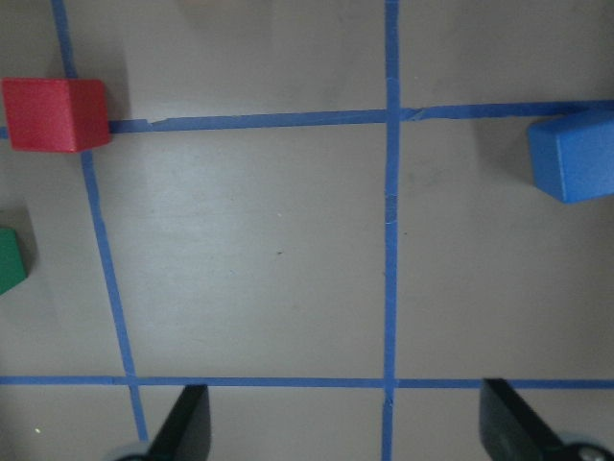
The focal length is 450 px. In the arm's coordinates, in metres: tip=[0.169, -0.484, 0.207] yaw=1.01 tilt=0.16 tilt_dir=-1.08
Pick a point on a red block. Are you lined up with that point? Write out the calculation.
Red block: at (54, 114)
Going straight down, the gripper lands at: (344, 235)
Error right in the picture ≈ -0.196 m
Error up in the picture ≈ 0.101 m
Picture right, in the arm's axes = (cos(yaw), sin(yaw)) = (cos(1.01), sin(1.01)) = (0.532, 0.847)
Picture up, in the arm's axes = (-sin(yaw), cos(yaw)) = (-0.847, 0.532)
Move = error right * picture right + error up * picture up = -0.196 * (0.532, 0.847) + 0.101 * (-0.847, 0.532) = (-0.190, -0.112) m
Target = tip + move = (0.169, -0.484) + (-0.190, -0.112) = (-0.021, -0.596) m
Distance to move = sqrt((-0.190)^2 + (-0.112)^2) = 0.221 m
Lined up (within 0.02 m)? 0.221 >= 0.02, so no
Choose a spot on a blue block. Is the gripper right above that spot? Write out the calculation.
Blue block: at (572, 146)
Going straight down, the gripper lands at: (344, 235)
Error right in the picture ≈ 0.147 m
Error up in the picture ≈ 0.073 m
Picture right, in the arm's axes = (cos(yaw), sin(yaw)) = (cos(1.01), sin(1.01)) = (0.532, 0.847)
Picture up, in the arm's axes = (-sin(yaw), cos(yaw)) = (-0.847, 0.532)
Move = error right * picture right + error up * picture up = 0.147 * (0.532, 0.847) + 0.073 * (-0.847, 0.532) = (0.016, 0.163) m
Target = tip + move = (0.169, -0.484) + (0.016, 0.163) = (0.185, -0.321) m
Distance to move = sqrt(0.016^2 + 0.163^2) = 0.164 m
Lined up (within 0.02 m)? 0.164 >= 0.02, so no
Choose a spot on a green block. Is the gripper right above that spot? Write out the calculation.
Green block: at (11, 266)
Going straight down, the gripper lands at: (344, 235)
Error right in the picture ≈ -0.284 m
Error up in the picture ≈ -0.021 m
Picture right, in the arm's axes = (cos(yaw), sin(yaw)) = (cos(1.01), sin(1.01)) = (0.532, 0.847)
Picture up, in the arm's axes = (-sin(yaw), cos(yaw)) = (-0.847, 0.532)
Move = error right * picture right + error up * picture up = -0.284 * (0.532, 0.847) + (-0.021) * (-0.847, 0.532) = (-0.133, -0.252) m
Target = tip + move = (0.169, -0.484) + (-0.133, -0.252) = (0.036, -0.736) m
Distance to move = sqrt((-0.133)^2 + (-0.252)^2) = 0.285 m
Lined up (within 0.02 m)? 0.285 >= 0.02, so no
